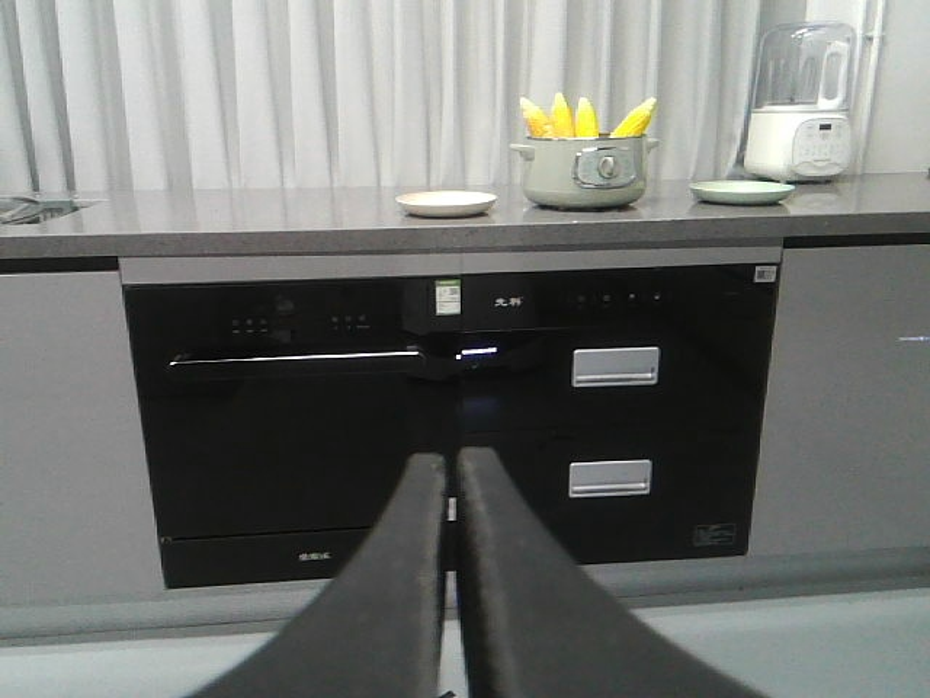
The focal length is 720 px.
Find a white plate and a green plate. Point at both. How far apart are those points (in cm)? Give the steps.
White plate: pixel (446, 204), depth: about 136.3 cm
Green plate: pixel (741, 191), depth: about 138.4 cm
Gap across the image: about 56.5 cm
Depth gap = 138.4 - 136.3 = 2.1 cm
Distance = sqrt(gap across the image^2 + depth gap^2) = sqrt(56.5^2 + 2.1^2) = 56.5 cm
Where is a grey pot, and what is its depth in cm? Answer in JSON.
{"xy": [581, 178], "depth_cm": 131.6}
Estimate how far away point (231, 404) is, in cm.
129.0
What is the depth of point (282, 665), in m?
0.063
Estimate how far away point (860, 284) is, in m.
1.323
